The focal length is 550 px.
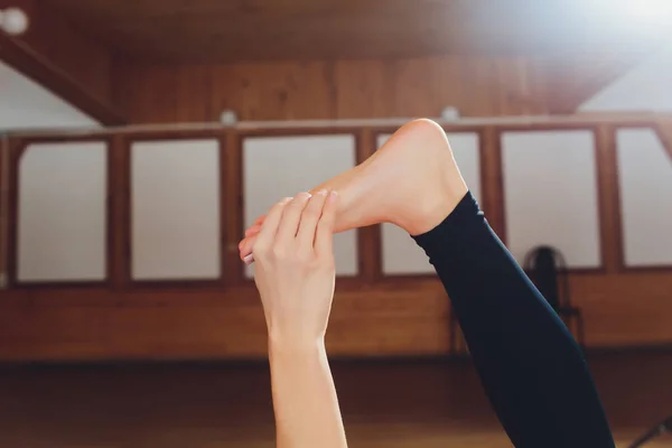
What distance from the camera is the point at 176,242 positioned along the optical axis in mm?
4340

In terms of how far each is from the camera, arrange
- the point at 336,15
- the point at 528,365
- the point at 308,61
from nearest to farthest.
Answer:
the point at 528,365 → the point at 336,15 → the point at 308,61

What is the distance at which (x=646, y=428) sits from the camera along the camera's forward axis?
218 cm

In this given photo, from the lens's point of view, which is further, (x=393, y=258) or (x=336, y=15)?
(x=393, y=258)

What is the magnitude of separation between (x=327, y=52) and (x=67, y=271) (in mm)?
2679

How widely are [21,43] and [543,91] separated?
11.7 feet

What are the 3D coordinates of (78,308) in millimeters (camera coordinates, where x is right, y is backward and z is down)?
(-2041, -4375, 672)

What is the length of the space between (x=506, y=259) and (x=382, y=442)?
5.07 feet

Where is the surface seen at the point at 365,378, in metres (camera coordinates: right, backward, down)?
(0.19, -3.58, 1.00)

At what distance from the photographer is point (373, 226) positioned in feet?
14.2

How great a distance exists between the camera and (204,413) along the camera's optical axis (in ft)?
8.54

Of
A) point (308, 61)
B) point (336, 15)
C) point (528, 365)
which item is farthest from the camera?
point (308, 61)

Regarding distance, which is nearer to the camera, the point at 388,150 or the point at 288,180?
the point at 388,150

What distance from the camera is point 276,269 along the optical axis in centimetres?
70

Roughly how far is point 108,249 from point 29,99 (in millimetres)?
1254

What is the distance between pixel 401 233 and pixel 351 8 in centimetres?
177

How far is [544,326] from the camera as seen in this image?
717 millimetres

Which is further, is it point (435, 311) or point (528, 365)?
point (435, 311)

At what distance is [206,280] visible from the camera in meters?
4.33

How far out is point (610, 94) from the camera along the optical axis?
13.2 feet

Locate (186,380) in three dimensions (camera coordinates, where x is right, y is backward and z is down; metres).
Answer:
(-0.99, -3.65, 1.04)

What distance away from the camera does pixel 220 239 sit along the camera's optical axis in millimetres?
4320

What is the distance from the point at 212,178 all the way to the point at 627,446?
332 centimetres
